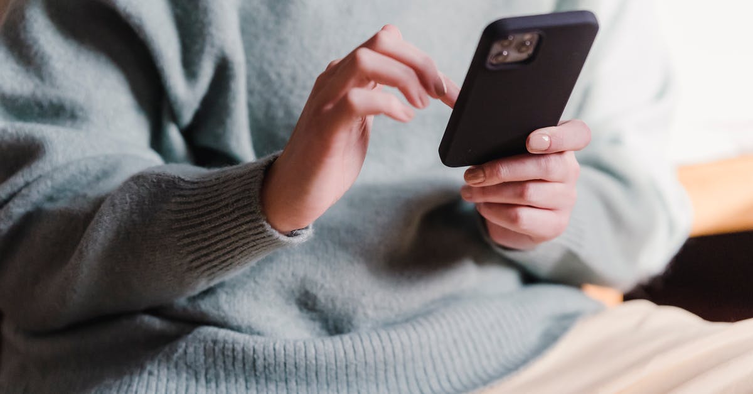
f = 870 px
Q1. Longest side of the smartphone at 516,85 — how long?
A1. Roughly 15.0cm at its longest.

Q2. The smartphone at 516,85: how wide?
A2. I'd say 8.0cm.

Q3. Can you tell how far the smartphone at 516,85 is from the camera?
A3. 64.2cm or so.

